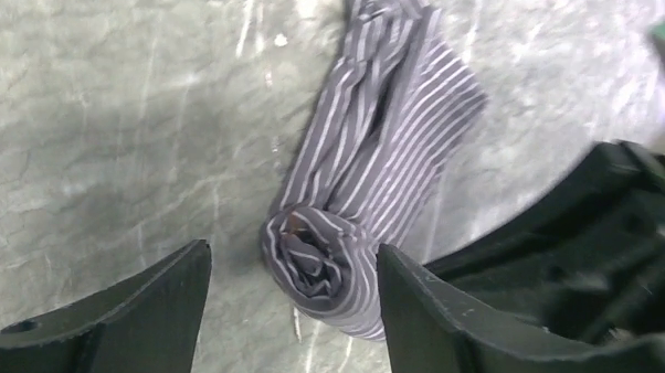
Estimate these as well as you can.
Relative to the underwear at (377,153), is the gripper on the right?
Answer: no
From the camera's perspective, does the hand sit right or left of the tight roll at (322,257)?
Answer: left
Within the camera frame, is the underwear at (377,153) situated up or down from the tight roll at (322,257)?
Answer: up
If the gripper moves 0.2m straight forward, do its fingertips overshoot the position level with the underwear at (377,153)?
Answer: yes
